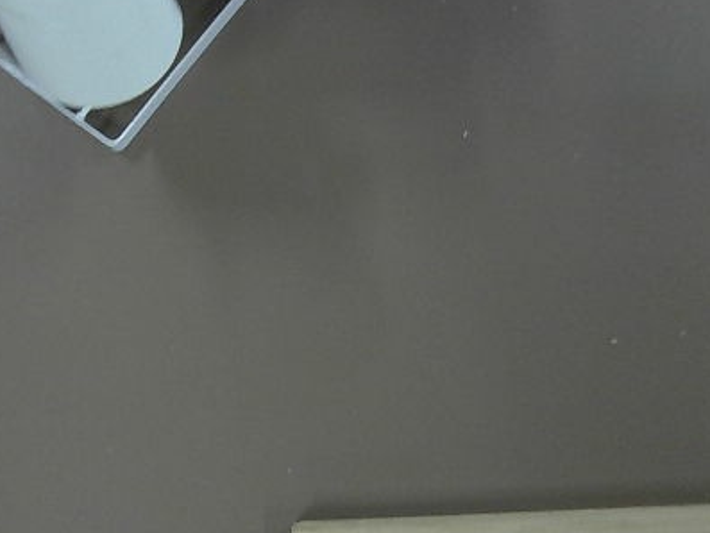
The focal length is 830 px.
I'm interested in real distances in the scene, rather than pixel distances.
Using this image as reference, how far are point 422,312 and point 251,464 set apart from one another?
0.12 meters

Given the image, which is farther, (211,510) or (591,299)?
(591,299)

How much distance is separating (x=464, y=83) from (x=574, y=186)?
0.08m

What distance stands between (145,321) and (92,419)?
0.06 m

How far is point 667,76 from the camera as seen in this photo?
0.47 meters

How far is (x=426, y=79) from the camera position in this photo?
1.512ft

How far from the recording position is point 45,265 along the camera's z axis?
434 millimetres

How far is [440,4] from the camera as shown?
0.47 m

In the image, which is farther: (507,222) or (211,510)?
(507,222)

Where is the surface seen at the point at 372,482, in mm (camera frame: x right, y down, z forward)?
(9, 111, 431)

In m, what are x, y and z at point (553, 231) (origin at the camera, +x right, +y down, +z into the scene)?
(0.105, -0.019, 0.454)

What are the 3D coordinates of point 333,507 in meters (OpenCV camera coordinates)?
(-0.011, 0.124, 0.428)

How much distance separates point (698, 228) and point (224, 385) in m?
0.26

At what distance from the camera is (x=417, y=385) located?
439mm

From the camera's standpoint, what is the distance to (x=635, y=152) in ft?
1.52

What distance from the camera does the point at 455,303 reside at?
0.45 m

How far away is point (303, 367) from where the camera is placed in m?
0.44

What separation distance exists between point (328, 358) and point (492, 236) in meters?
0.11

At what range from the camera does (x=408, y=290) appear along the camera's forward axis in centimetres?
44.5

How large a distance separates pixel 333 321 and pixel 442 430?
7.9 centimetres

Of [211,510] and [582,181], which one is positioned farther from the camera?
[582,181]
